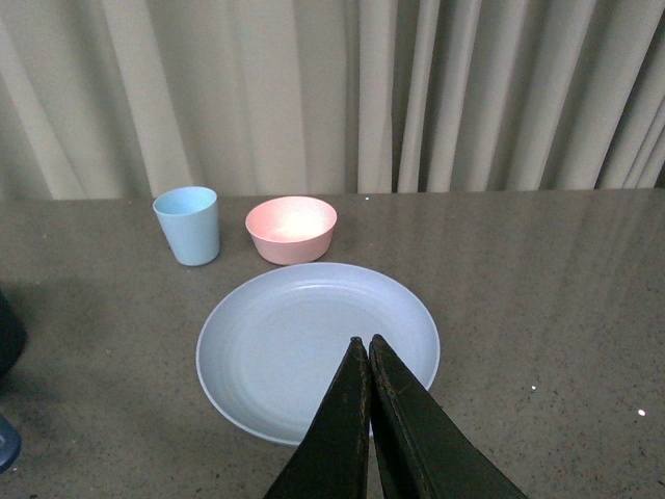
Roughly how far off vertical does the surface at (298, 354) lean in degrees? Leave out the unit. 87
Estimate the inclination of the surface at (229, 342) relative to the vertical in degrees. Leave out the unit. 59
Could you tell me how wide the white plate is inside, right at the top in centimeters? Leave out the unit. 20.5
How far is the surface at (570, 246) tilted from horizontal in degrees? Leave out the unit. 0
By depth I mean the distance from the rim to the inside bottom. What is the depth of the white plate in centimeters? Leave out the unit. 2.5
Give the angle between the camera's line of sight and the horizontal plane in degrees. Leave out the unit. 32
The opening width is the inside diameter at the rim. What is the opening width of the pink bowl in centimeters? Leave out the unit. 11.2
